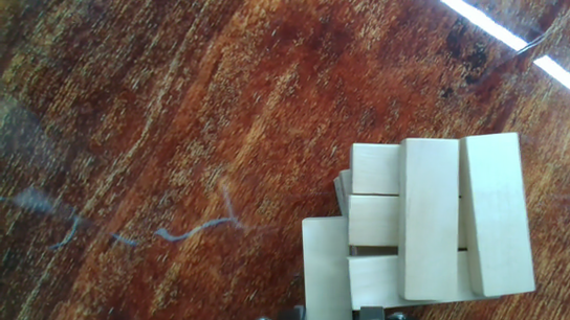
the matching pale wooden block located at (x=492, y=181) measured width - 1.1 in.
